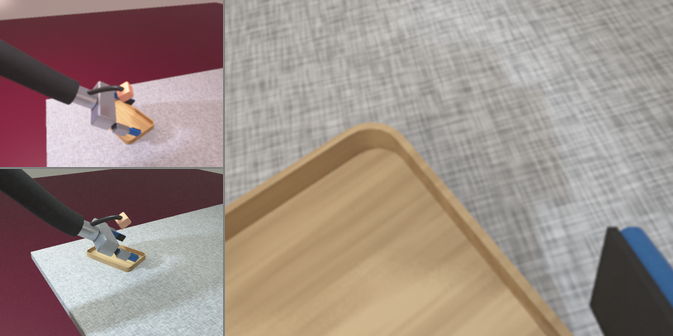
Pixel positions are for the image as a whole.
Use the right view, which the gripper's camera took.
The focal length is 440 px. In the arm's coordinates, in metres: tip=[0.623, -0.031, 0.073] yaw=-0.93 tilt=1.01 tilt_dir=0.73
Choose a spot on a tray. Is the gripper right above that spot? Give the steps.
Tray: at (336, 333)
Where the gripper would land if lowered straight down: (392, 308)
Error right in the picture ≈ -0.017 m
Error up in the picture ≈ -0.007 m
Picture right, in the arm's axes = (cos(yaw), sin(yaw)) = (cos(-0.93), sin(-0.93)) = (0.598, -0.802)
Picture up, in the arm's axes = (-sin(yaw), cos(yaw)) = (0.802, 0.598)
Move = error right · picture right + error up · picture up = -0.017 · (0.598, -0.802) + (-0.007) · (0.802, 0.598) = (-0.016, 0.009) m
New position = tip + move = (0.623, -0.031) + (-0.016, 0.009) = (0.607, -0.022) m
Length of the move = √((-0.016)² + 0.009²) = 0.018 m
Lined up (within 0.02 m)? 0.018 < 0.02, so yes
